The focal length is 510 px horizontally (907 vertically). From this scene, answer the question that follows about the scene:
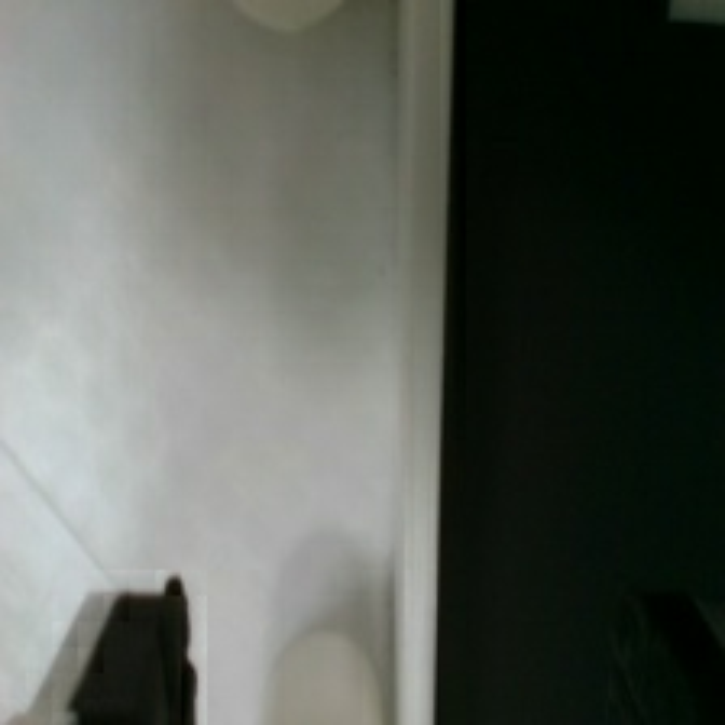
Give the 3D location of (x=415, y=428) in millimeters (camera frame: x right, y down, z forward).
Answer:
(12, 10, 131)

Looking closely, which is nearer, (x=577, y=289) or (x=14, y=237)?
(x=14, y=237)

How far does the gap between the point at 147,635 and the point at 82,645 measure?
0.037ft

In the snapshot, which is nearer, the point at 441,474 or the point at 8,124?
the point at 8,124

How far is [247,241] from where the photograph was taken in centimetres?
11.3

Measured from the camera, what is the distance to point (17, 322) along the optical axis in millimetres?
113

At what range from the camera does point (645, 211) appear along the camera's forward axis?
0.388 feet

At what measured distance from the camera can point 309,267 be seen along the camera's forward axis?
11.5 centimetres

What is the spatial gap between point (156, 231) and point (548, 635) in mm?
116

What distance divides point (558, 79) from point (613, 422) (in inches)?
2.14

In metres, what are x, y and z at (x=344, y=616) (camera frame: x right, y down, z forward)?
(-0.006, 0.038, 0.133)

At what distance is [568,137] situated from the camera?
11.5cm

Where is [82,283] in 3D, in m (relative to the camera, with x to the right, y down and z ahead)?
(-0.062, -0.009, 0.112)

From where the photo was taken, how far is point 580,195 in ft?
0.394

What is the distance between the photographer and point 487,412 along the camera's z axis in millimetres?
140

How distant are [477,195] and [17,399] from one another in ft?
0.364

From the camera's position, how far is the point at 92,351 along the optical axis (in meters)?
0.115

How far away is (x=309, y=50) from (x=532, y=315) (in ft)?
0.229

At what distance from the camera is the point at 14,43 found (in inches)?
4.04

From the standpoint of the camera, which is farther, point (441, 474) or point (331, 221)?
point (441, 474)

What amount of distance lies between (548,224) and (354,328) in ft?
0.173
